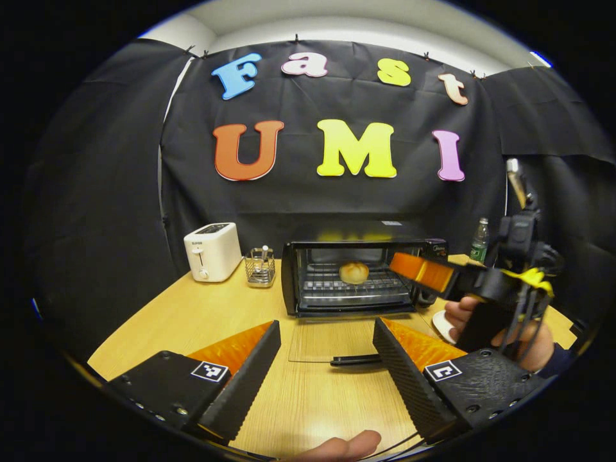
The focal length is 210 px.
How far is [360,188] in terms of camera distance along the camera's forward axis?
74.5 cm

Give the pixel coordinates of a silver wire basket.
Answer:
[260, 266]

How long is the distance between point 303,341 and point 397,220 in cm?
62.8

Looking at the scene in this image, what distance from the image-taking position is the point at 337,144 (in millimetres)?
726

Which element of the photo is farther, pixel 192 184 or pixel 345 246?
pixel 192 184

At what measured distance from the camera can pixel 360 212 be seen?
758 millimetres

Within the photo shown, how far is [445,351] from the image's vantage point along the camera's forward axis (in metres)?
0.073

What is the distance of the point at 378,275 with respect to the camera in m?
0.481

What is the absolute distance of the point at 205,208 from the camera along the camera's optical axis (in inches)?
30.05

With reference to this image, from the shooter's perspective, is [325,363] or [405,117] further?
[405,117]

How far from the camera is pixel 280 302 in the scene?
17.55 inches

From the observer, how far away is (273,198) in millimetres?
761

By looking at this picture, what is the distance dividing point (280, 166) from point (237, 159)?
0.598ft

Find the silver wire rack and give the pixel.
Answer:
(351, 290)

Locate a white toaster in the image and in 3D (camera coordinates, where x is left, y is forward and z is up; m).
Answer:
(212, 251), at (0.255, 0.502, -0.059)

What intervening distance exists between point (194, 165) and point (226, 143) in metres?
0.166

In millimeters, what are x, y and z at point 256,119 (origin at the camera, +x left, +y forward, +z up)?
(223, 713, 519)

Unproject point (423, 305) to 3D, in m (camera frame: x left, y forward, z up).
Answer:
(-0.245, 0.362, -0.182)

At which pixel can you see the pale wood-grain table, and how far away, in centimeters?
(204, 314), 37.9 centimeters

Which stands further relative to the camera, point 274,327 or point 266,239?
point 266,239

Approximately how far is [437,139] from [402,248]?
2.355 ft
